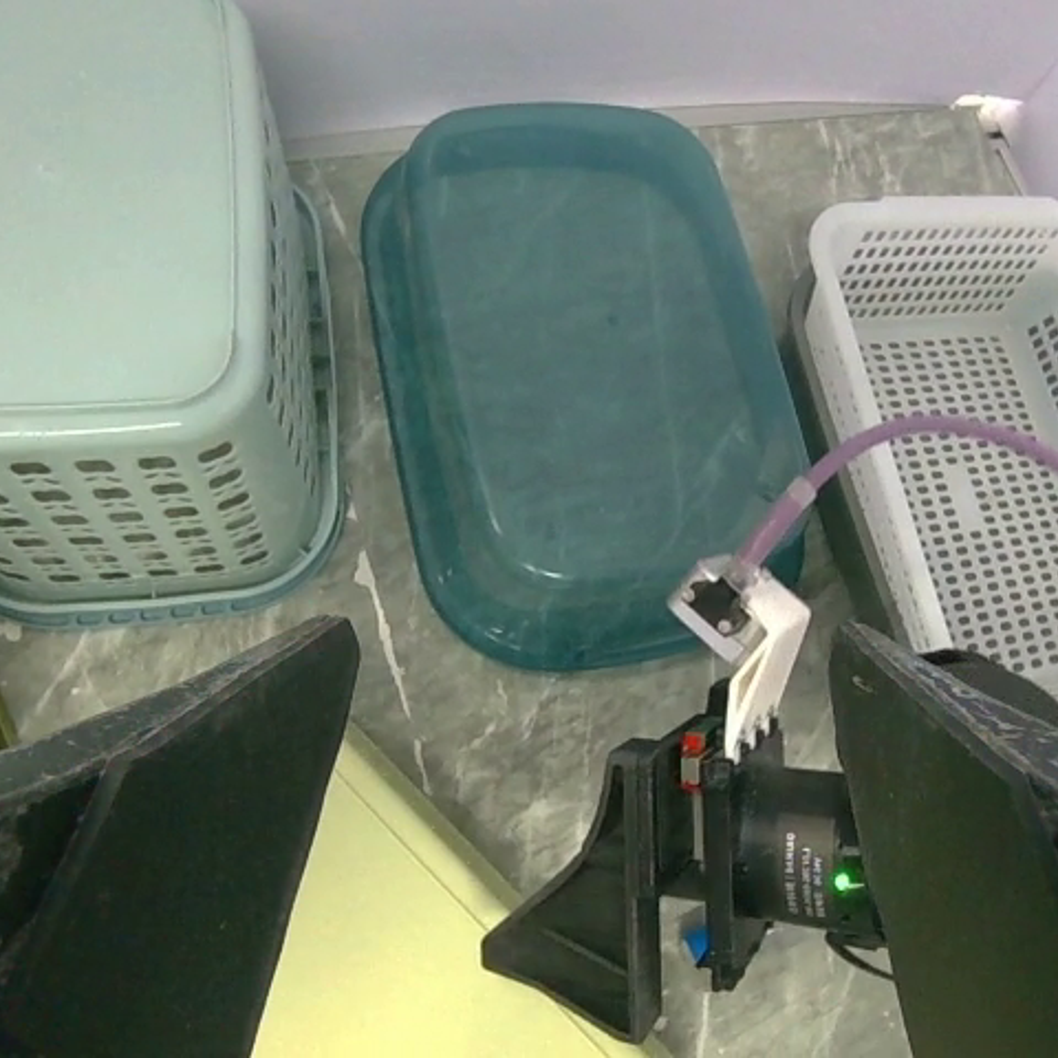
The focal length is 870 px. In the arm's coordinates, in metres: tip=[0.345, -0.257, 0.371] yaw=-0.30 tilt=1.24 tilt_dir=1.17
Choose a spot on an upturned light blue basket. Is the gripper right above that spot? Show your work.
Upturned light blue basket: pixel (98, 331)
Spot straight below the gripper: (451, 790)
Gap right in the image: about -0.161 m
Gap up in the image: about 0.150 m
Image right, in the arm's axes = (cos(yaw), sin(yaw)) = (cos(-0.30), sin(-0.30)) = (0.955, -0.296)
Image up, in the arm's axes = (-sin(yaw), cos(yaw)) = (0.296, 0.955)
Move = gap right * image right + gap up * image up = -0.161 * (0.955, -0.296) + 0.150 * (0.296, 0.955) = (-0.109, 0.191) m
Goal = tip + move = (0.345, -0.257) + (-0.109, 0.191) = (0.236, -0.066) m
Length of the move = sqrt((-0.109)^2 + 0.191^2) = 0.220 m
Lined up (within 0.02 m)? 0.220 >= 0.02, so no
